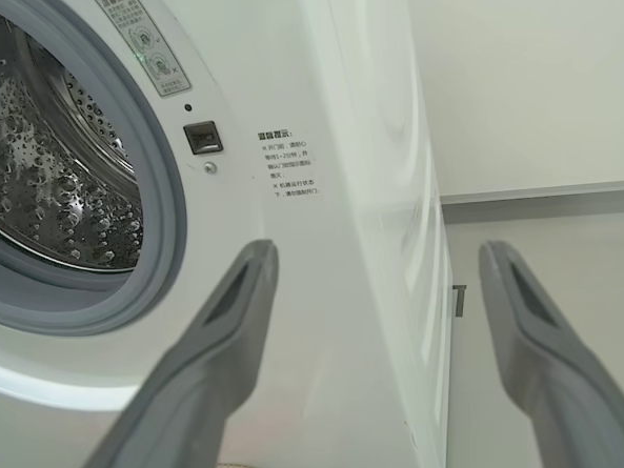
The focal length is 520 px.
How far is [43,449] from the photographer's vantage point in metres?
0.545

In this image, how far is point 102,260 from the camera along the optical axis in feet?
1.670

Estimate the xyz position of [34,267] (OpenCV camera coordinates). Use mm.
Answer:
(-254, 31, 499)

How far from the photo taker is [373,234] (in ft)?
1.118

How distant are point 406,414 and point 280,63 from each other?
0.911 ft

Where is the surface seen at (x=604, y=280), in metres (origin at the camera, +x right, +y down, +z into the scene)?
(0.437, 0.071, 0.747)

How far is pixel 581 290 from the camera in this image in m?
0.741

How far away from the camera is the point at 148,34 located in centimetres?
29.3

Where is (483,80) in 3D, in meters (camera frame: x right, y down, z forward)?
(0.271, -0.243, 0.796)

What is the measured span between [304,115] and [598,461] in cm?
24.2

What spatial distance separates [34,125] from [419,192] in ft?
1.302

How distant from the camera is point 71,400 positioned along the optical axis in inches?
19.26

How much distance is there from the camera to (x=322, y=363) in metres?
0.384

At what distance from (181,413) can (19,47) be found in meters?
0.560

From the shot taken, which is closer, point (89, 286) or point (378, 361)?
point (378, 361)

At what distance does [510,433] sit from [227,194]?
0.444 metres

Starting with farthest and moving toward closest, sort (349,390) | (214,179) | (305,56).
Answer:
(349,390)
(214,179)
(305,56)

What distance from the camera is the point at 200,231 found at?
36.5cm

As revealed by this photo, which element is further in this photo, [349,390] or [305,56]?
[349,390]

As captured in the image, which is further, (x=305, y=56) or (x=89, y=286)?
(x=89, y=286)

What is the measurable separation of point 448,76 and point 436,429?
543 millimetres

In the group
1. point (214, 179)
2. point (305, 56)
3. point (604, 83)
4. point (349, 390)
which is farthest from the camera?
point (604, 83)

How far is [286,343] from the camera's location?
0.380 m
